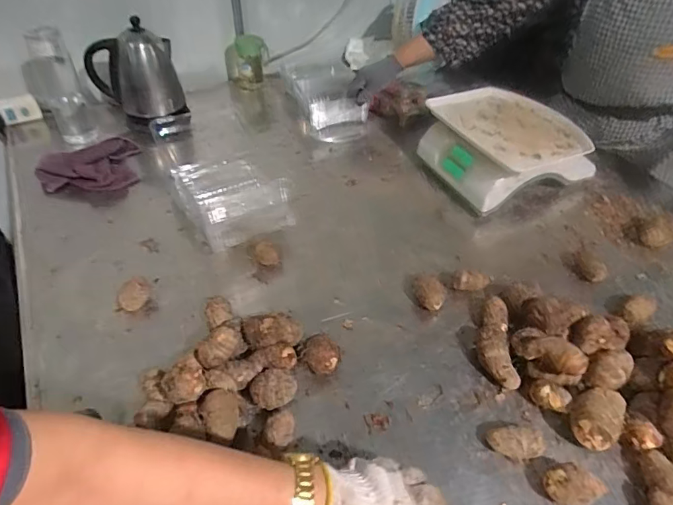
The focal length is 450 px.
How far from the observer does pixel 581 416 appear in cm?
54.5

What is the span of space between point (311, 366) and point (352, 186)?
0.444m

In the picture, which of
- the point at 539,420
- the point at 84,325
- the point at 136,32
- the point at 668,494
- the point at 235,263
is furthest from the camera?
the point at 136,32

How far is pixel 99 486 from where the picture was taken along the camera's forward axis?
1.018ft

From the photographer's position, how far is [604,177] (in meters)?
0.976

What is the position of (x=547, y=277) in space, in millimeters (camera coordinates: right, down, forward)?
(357, 42, 766)

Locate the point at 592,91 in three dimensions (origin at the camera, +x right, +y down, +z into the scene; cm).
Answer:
(54.3, -34.1, 95.7)

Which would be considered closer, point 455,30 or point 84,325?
point 84,325

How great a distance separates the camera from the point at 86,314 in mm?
674

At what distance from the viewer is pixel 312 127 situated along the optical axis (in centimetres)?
107.7

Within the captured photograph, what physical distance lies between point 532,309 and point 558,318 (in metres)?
0.037

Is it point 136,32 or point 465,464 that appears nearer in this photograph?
point 465,464

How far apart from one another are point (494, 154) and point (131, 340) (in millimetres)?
692

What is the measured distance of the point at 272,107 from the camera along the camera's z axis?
1230 mm

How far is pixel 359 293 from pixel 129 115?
74.0 cm

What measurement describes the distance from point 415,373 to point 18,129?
103.4cm

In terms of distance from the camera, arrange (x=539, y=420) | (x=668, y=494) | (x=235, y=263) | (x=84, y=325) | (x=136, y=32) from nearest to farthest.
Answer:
(x=668, y=494) → (x=539, y=420) → (x=84, y=325) → (x=235, y=263) → (x=136, y=32)

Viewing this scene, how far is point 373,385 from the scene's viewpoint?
2.018 feet

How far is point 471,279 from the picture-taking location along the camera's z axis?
2.368 ft

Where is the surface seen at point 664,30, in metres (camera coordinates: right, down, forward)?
(0.604, -0.408, 0.831)

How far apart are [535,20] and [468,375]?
847 millimetres

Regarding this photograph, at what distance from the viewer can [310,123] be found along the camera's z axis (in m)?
1.076

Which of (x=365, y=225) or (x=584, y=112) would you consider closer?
(x=365, y=225)
